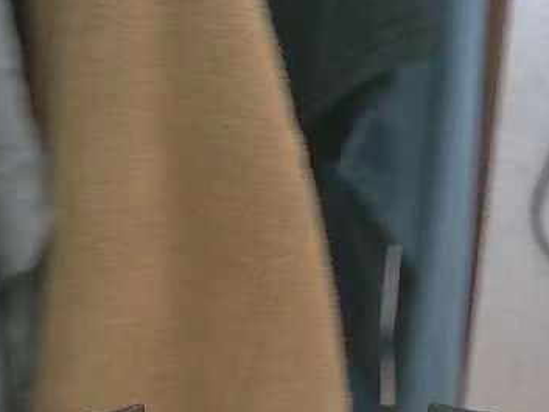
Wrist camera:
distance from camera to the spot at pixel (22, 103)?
27.5 cm
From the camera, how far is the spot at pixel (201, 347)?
28.5 cm
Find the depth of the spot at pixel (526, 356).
161.4 cm
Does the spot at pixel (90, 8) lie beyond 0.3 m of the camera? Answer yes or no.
No
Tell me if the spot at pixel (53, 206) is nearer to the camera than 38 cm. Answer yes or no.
Yes
